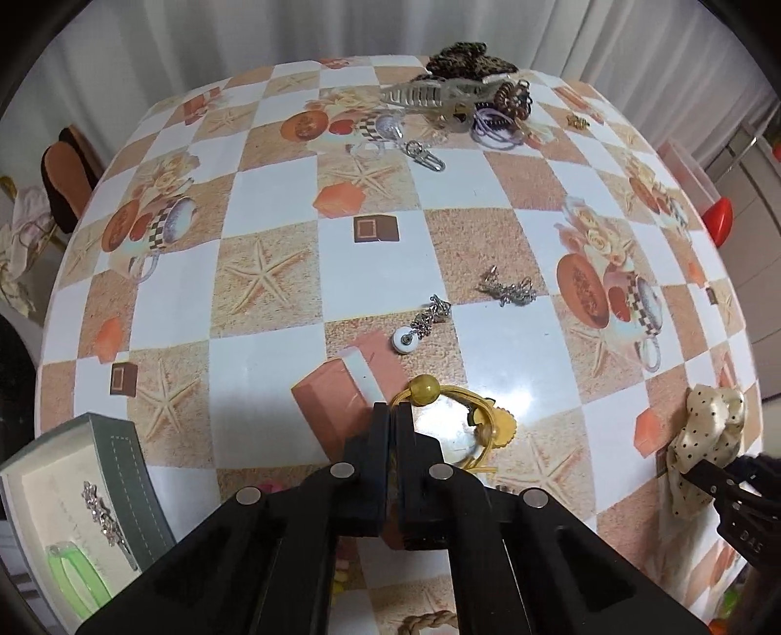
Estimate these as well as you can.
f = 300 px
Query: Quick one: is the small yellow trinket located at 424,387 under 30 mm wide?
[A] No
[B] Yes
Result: [B] Yes
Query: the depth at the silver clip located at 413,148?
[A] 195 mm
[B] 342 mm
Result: [A] 195 mm
